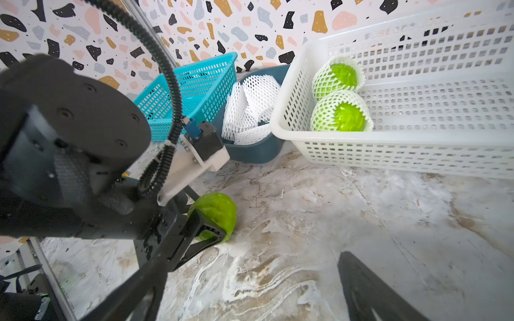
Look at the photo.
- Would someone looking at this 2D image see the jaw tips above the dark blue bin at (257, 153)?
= no
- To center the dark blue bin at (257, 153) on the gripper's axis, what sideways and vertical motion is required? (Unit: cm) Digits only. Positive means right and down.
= 0.6, 4.7
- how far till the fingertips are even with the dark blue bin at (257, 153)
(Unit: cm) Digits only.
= 23.2
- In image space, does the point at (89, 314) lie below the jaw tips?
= yes
